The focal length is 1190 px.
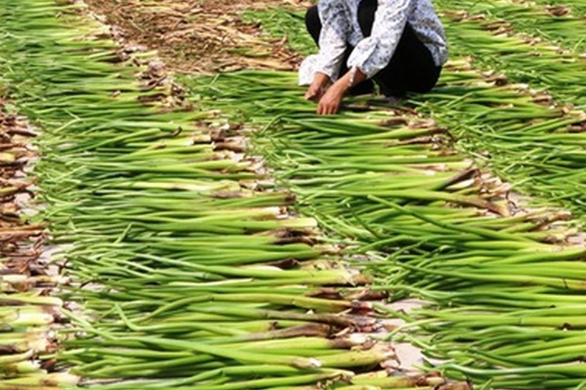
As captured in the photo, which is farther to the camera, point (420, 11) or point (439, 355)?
point (420, 11)

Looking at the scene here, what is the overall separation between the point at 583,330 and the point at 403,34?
2.10m

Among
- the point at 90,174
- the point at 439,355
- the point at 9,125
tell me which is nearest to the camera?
the point at 439,355

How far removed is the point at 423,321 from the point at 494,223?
59cm

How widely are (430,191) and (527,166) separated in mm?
486

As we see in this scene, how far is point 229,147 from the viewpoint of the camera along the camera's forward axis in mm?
3706

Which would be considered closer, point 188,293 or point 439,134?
point 188,293

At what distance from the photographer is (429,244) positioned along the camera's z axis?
2.76 metres

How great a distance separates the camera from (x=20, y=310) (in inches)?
95.6

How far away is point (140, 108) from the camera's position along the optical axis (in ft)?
13.8

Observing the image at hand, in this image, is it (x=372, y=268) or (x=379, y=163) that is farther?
(x=379, y=163)

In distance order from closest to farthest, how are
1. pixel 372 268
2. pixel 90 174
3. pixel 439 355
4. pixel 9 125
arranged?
pixel 439 355 → pixel 372 268 → pixel 90 174 → pixel 9 125

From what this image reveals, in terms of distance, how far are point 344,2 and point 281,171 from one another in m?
1.07

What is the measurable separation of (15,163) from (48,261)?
0.85 metres

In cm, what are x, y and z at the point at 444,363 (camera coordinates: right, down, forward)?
(29, 32, 229)

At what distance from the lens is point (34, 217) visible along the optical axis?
3095mm

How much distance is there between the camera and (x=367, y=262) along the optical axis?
2.79m

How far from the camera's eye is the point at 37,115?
4.07 metres

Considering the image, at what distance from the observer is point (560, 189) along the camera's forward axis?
3.23 meters

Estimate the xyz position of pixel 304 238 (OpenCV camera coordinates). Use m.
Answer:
(0.03, 0.10, 2.84)

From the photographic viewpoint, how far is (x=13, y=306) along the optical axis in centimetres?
246

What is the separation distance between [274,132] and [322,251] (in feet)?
3.46

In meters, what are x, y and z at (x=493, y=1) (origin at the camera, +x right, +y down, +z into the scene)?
(1.23, -1.19, 7.29)
